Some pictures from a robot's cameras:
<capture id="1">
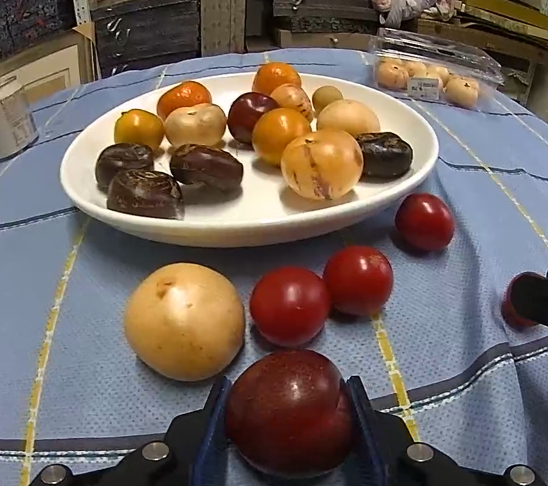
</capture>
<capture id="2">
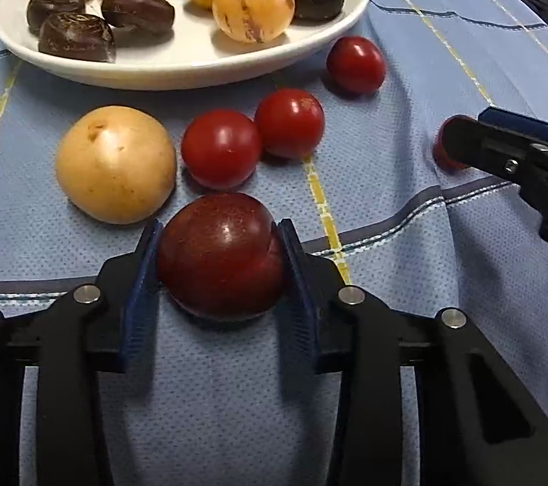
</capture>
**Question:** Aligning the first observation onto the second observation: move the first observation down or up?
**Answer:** up

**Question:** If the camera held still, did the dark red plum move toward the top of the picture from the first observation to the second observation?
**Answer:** yes

